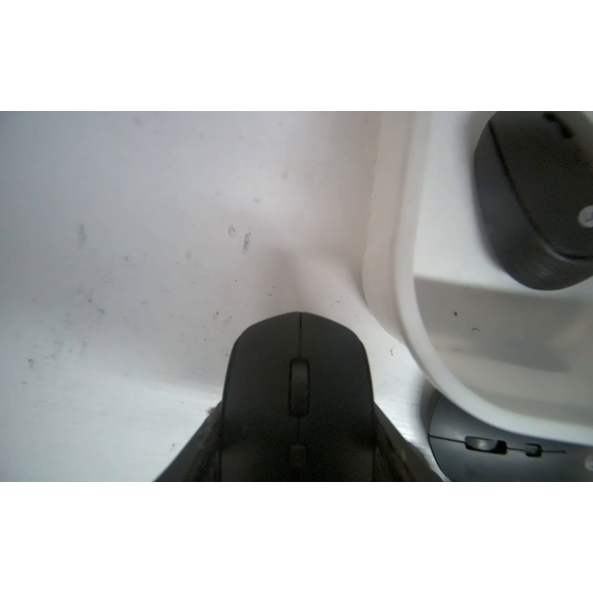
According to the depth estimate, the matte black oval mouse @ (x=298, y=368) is 7.4 cm from the camera.
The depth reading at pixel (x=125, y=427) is 12.6 cm.
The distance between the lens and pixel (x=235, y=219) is 12.6 cm.
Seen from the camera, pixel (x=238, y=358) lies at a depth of 7.7 cm.
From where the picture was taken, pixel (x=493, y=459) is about 10.7 cm away.
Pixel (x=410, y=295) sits 6.2 cm from the camera.
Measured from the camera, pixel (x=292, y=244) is 12.6 cm away.
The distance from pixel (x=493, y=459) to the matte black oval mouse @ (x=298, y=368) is 11.9 cm.
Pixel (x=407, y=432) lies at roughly 12.8 cm from the camera.
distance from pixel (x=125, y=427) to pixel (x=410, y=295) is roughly 16.9 cm
